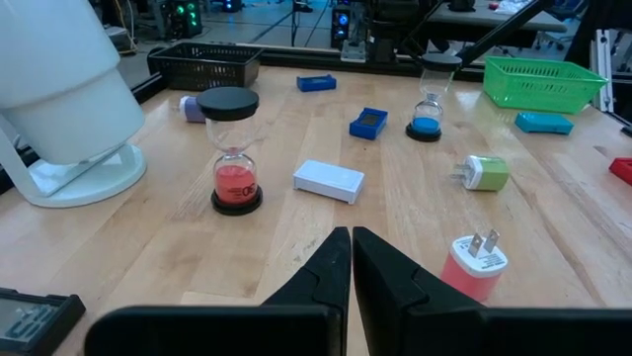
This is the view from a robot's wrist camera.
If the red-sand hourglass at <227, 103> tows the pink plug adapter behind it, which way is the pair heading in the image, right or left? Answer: Left.
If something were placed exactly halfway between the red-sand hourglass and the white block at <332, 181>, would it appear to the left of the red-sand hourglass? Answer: No.
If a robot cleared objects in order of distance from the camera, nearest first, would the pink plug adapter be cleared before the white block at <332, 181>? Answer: Yes.
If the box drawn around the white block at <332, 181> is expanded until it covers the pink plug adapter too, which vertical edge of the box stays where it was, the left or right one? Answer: Left.
